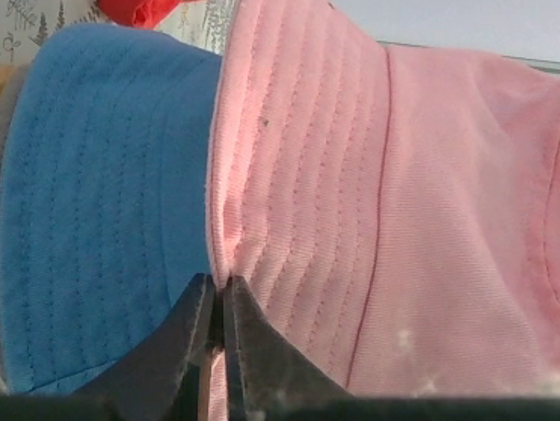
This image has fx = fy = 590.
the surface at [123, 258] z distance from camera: 0.168 m.
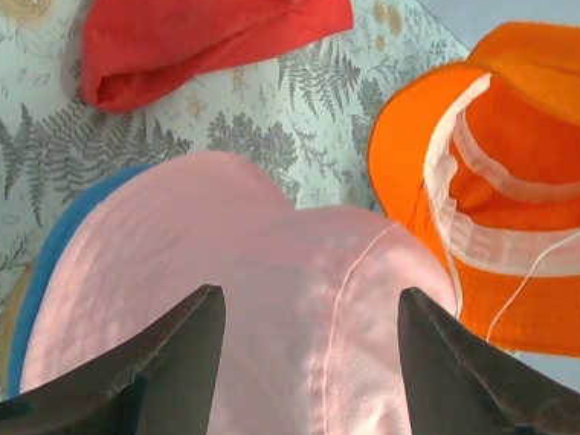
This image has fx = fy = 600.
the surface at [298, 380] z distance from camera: 0.223 m.
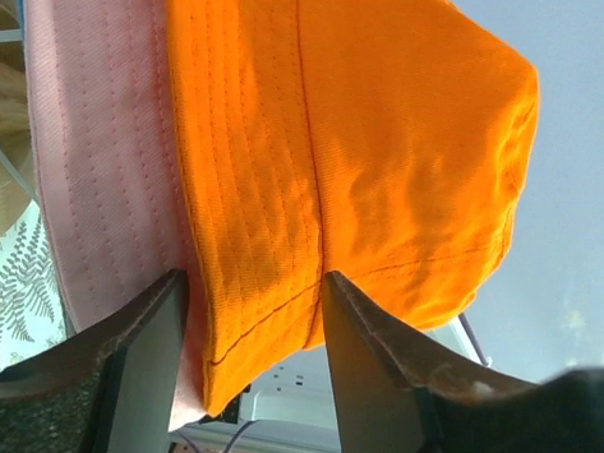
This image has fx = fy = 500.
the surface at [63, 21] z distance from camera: 0.119 m.
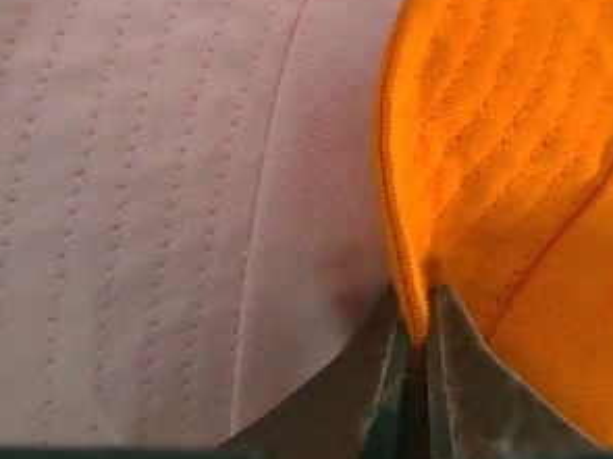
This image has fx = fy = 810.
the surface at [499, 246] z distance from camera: 0.165 m.
